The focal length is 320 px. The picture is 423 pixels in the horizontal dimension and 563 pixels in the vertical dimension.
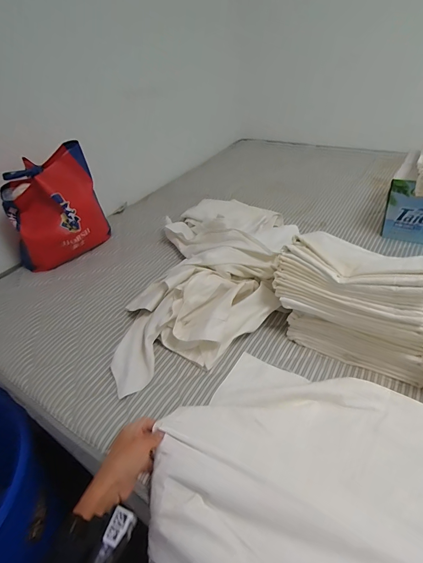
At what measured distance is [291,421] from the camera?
0.560m

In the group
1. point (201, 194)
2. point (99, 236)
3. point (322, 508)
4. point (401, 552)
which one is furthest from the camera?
point (201, 194)

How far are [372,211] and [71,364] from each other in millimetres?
1061

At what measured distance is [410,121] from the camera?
1579 millimetres

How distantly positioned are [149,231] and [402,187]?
0.783 meters

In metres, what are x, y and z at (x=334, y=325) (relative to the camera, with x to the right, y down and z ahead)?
(0.251, 0.090, 0.665)

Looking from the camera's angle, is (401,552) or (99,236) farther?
(99,236)

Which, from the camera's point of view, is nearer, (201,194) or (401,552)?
(401,552)

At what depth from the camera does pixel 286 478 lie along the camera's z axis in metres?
0.505

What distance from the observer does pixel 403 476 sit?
485 millimetres

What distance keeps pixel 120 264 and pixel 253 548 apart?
0.743m

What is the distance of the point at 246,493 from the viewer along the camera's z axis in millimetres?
485

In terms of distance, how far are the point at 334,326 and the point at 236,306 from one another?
20.3 centimetres

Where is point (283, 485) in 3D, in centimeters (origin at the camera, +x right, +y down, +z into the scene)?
(11.1, 31.6, 49.9)

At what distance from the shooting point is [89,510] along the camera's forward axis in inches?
16.28

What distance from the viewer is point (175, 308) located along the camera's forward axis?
26.97 inches

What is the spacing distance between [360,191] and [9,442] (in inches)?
58.33

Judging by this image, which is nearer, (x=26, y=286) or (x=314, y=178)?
(x=26, y=286)

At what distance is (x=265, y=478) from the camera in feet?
1.663

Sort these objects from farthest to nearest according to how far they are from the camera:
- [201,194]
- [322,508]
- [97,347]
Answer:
[201,194]
[97,347]
[322,508]

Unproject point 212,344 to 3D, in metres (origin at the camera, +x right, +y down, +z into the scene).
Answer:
(0.001, 0.135, 0.691)

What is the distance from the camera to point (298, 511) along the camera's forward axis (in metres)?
0.472

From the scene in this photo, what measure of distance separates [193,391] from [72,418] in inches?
9.12
